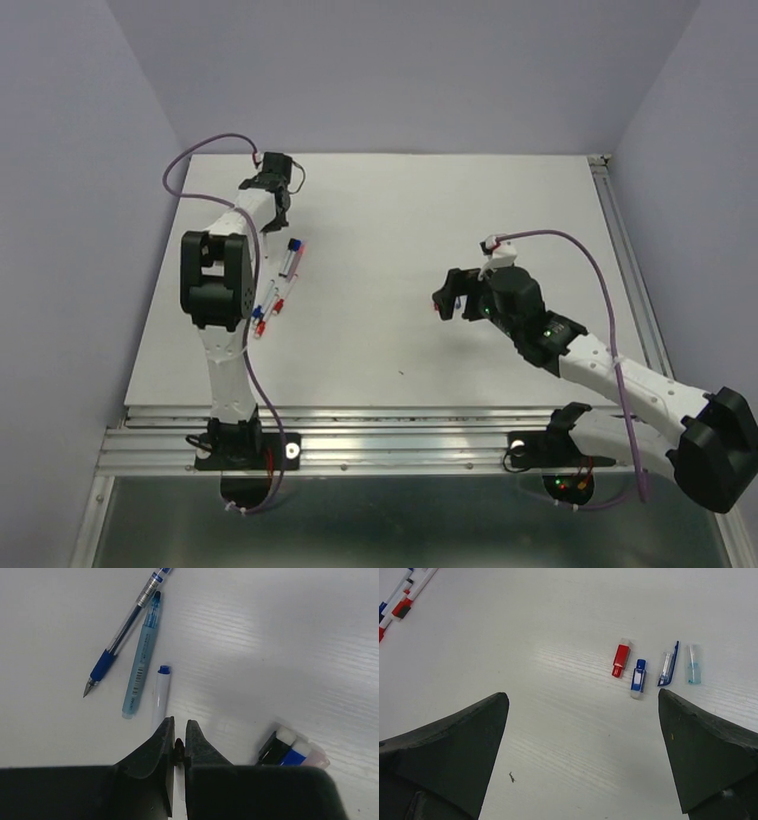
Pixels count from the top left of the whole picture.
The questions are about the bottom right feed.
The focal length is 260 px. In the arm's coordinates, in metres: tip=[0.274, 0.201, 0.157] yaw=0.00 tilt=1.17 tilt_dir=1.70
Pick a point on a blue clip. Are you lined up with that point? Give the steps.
Blue clip: pixel (668, 665)
Going straight down, the gripper lands at: (625, 715)
Offset right in the picture ≈ 0.047 m
Offset up in the picture ≈ 0.047 m
Picture right, in the arm's axes = (cos(yaw), sin(yaw)) = (cos(0.00), sin(0.00)) = (1.000, 0.000)
Picture up, in the arm's axes = (-sin(yaw), cos(yaw)) = (0.000, 1.000)
Move = offset right * picture right + offset up * picture up = 0.047 * (1.000, 0.000) + 0.047 * (0.000, 1.000) = (0.047, 0.047) m
Target = tip + move = (0.274, 0.201) + (0.047, 0.047) = (0.321, 0.248) m
Distance to move = sqrt(0.047^2 + 0.047^2) = 0.066 m
Lined up (within 0.02 m)? 0.066 >= 0.02, so no
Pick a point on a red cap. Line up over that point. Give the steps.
Red cap: pixel (621, 661)
Going straight down, the gripper lands at: (625, 715)
Offset right in the picture ≈ 0.001 m
Offset up in the picture ≈ 0.055 m
Picture right, in the arm's axes = (cos(yaw), sin(yaw)) = (cos(0.00), sin(0.00)) = (1.000, 0.000)
Picture up, in the arm's axes = (-sin(yaw), cos(yaw)) = (0.000, 1.000)
Move = offset right * picture right + offset up * picture up = 0.001 * (1.000, 0.000) + 0.055 * (0.000, 1.000) = (0.001, 0.055) m
Target = tip + move = (0.274, 0.201) + (0.001, 0.055) = (0.275, 0.256) m
Distance to move = sqrt(0.001^2 + 0.055^2) = 0.055 m
Already lined up (within 0.02 m)? 0.055 >= 0.02, so no
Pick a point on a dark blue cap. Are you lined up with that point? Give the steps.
Dark blue cap: pixel (638, 678)
Going straight down, the gripper lands at: (625, 715)
Offset right in the picture ≈ 0.017 m
Offset up in the picture ≈ 0.035 m
Picture right, in the arm's axes = (cos(yaw), sin(yaw)) = (cos(0.00), sin(0.00)) = (1.000, 0.000)
Picture up, in the arm's axes = (-sin(yaw), cos(yaw)) = (0.000, 1.000)
Move = offset right * picture right + offset up * picture up = 0.017 * (1.000, 0.000) + 0.035 * (0.000, 1.000) = (0.017, 0.035) m
Target = tip + move = (0.274, 0.201) + (0.017, 0.035) = (0.291, 0.236) m
Distance to move = sqrt(0.017^2 + 0.035^2) = 0.039 m
Lined up (within 0.02 m)? 0.039 >= 0.02, so no
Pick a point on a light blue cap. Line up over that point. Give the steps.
Light blue cap: pixel (693, 674)
Going straight down, the gripper lands at: (625, 715)
Offset right in the picture ≈ 0.069 m
Offset up in the picture ≈ 0.036 m
Picture right, in the arm's axes = (cos(yaw), sin(yaw)) = (cos(0.00), sin(0.00)) = (1.000, 0.000)
Picture up, in the arm's axes = (-sin(yaw), cos(yaw)) = (0.000, 1.000)
Move = offset right * picture right + offset up * picture up = 0.069 * (1.000, 0.000) + 0.036 * (0.000, 1.000) = (0.069, 0.036) m
Target = tip + move = (0.274, 0.201) + (0.069, 0.036) = (0.343, 0.237) m
Distance to move = sqrt(0.069^2 + 0.036^2) = 0.078 m
Already lined up (within 0.02 m)? 0.078 >= 0.02, so no
